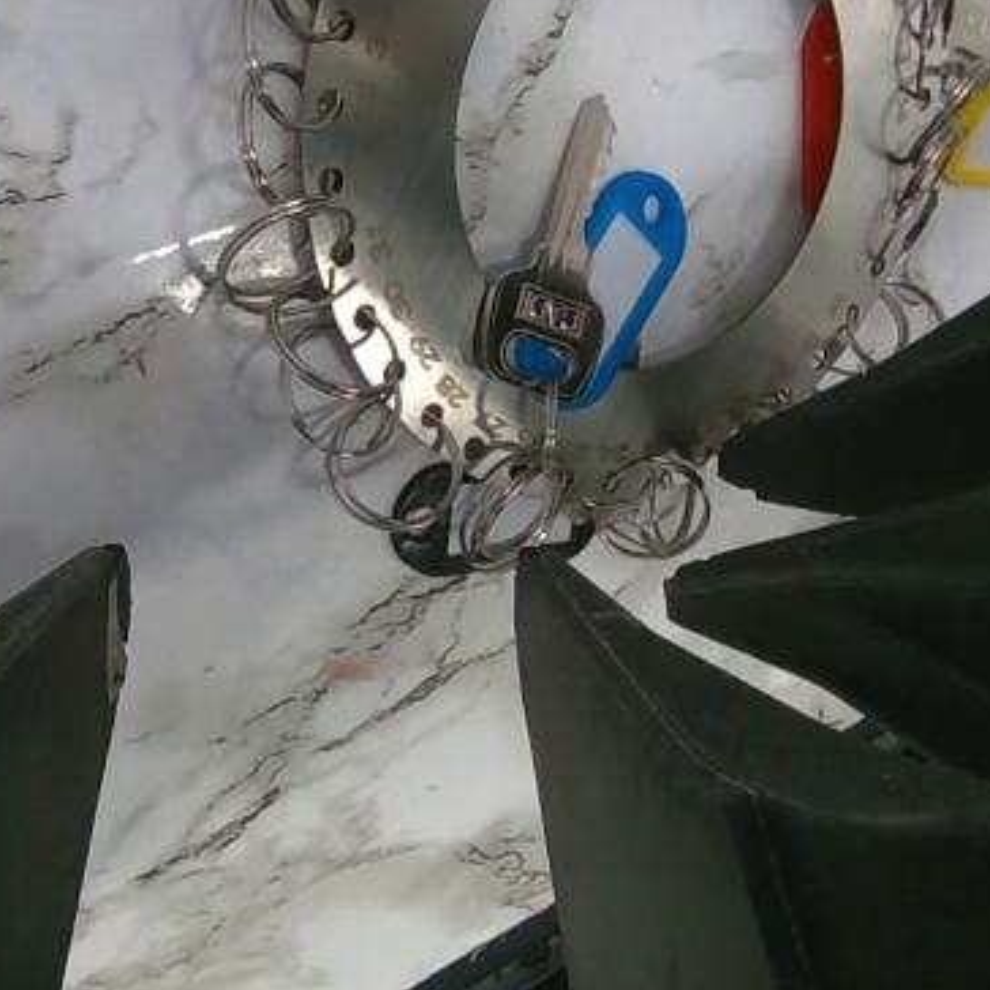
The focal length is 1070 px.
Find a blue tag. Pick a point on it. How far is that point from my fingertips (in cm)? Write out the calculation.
Where the fingertips would meet: pixel (317, 574), depth ≈ 14.9 cm
Blue tag: pixel (637, 229), depth ≈ 19.8 cm
Forward = object depth - fingertip depth = 19.8 - 14.9 = 4.9 cm
Right of the fingertips ≈ 5.7 cm
Down from the fingertips ≈ -5.8 cm
Distance = √(forward² + right² + down²) = √(4.9² + 5.7² + (-5.8)²) = 9.5 cm
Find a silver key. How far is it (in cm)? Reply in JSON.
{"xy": [988, 25], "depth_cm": 22.6}
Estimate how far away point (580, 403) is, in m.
0.196
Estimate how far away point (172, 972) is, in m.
0.209
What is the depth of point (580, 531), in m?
0.215
